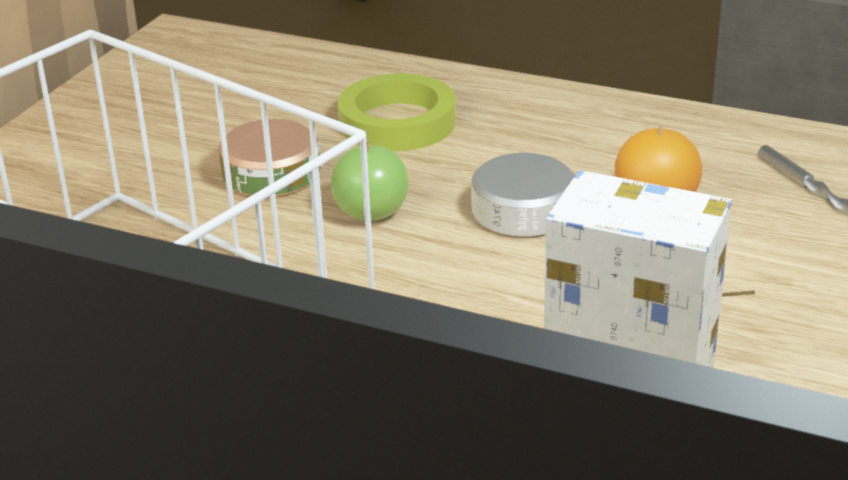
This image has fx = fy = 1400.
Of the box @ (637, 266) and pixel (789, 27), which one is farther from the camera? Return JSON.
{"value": "pixel (789, 27)"}
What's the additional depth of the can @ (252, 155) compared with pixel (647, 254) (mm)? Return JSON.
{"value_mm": 346}
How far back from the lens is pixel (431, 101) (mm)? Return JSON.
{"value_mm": 1304}
